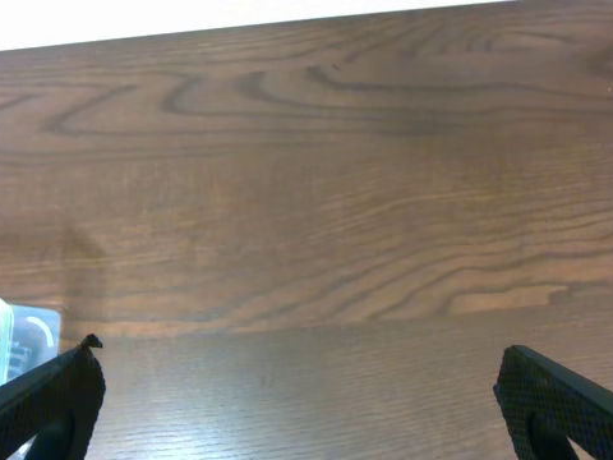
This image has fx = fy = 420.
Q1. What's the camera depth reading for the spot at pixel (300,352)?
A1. 0.410 m

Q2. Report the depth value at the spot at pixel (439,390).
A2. 0.400 m

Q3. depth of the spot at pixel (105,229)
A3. 0.441 m

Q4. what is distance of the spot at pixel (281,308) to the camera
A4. 0.419 m

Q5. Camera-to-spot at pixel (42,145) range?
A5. 0.463 m

